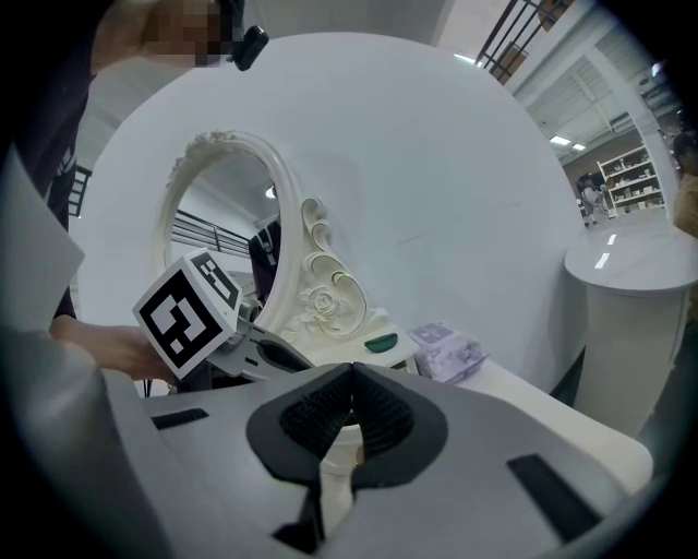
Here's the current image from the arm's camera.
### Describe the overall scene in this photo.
A gripper with black fingertips is in the foreground, facing a white vanity table with an ornate mirror against a white curved wall. A person's arm is on the left beside a marker cube, and a purple-and-white packet sits on the table. A round white counter and shelves are visible in the background to the right.

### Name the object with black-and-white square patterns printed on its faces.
It is a white cube with fiducial markers on it.

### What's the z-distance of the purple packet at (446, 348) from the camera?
around 0.231 m

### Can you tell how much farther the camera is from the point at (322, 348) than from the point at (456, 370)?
around 0.140 m

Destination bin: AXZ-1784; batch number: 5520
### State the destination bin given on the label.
AXZ-1784

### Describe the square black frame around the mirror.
The mirror's frame is oval and cream-white.

